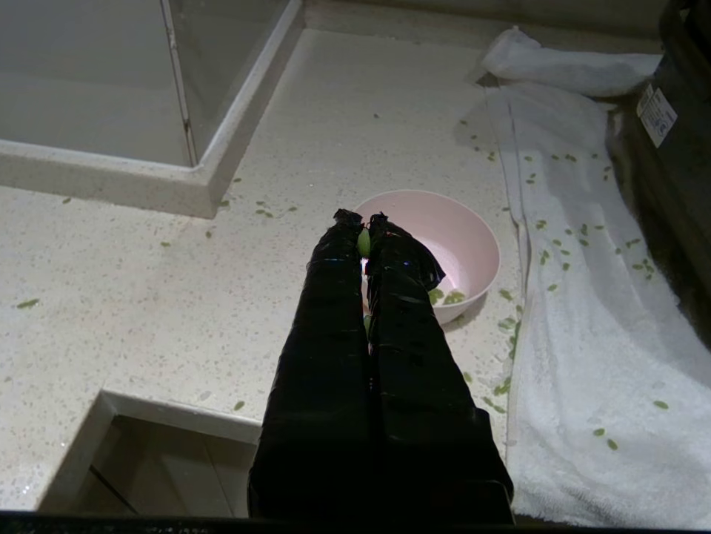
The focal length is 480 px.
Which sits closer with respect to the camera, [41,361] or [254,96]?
[41,361]

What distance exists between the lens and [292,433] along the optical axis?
0.073m

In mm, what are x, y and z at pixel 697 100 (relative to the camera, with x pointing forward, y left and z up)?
(379, -250, 122)

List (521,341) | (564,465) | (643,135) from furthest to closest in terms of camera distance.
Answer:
(643,135), (521,341), (564,465)

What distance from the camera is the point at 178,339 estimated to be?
13.34 inches

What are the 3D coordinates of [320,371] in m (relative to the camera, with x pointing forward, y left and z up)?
(0.086, 0.006, -0.019)

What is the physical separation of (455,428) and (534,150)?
1.656ft

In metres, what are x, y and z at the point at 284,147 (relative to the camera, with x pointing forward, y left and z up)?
(0.498, 0.073, 0.124)

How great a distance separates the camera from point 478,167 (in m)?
0.508

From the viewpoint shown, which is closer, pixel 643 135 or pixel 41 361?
pixel 41 361

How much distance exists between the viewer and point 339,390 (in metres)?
0.082

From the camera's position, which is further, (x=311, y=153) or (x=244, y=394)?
(x=311, y=153)

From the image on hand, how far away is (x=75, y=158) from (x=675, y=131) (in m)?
0.490

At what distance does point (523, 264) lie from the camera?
1.379 ft

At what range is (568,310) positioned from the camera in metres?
0.391

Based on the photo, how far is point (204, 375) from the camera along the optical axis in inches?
12.73

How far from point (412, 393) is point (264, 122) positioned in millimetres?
490

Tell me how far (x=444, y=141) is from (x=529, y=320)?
235 mm

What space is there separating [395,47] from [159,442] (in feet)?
1.862

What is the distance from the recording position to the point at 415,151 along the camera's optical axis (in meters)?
0.517

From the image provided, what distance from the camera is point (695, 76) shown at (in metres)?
0.374

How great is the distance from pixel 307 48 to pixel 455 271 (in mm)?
404

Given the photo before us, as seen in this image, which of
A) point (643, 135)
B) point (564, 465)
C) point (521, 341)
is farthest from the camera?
point (643, 135)
